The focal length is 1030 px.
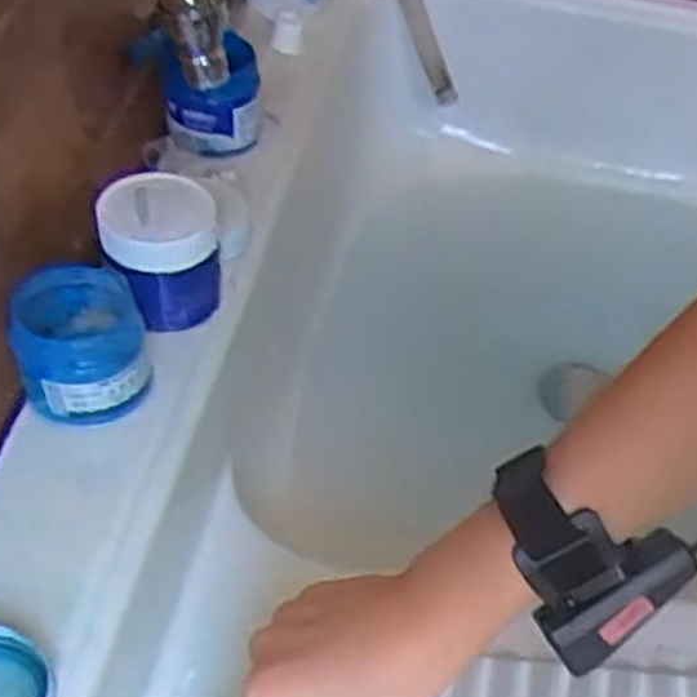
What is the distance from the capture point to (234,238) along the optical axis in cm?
60.0

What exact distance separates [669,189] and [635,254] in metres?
0.067

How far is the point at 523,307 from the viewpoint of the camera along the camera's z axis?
3.189ft

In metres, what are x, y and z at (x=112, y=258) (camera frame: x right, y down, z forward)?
(-0.112, -0.041, 0.524)

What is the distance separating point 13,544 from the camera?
1.487 ft

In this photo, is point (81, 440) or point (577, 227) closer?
point (81, 440)

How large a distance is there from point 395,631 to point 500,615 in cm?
4.3

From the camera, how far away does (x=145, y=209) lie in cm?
53.3

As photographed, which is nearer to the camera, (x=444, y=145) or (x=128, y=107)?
(x=128, y=107)

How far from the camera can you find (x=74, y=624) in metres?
0.429

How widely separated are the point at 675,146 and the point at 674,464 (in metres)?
0.646

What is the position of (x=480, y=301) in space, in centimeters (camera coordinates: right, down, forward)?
(12.4, -4.2, 95.3)

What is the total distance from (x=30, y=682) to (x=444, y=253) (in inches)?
24.15

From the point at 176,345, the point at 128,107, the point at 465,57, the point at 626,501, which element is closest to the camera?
the point at 626,501

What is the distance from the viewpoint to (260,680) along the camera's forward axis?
0.400 metres

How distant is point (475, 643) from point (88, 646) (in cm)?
16.1

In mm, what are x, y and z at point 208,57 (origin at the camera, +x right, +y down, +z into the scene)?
(-46, -97, 369)

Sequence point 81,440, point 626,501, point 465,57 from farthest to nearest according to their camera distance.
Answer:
point 465,57 > point 81,440 > point 626,501

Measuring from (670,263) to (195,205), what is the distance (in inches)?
22.84

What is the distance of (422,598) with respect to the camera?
15.77 inches

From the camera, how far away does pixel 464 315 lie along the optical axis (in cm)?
94.3

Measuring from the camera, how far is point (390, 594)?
1.353 ft

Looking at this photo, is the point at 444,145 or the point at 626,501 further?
the point at 444,145
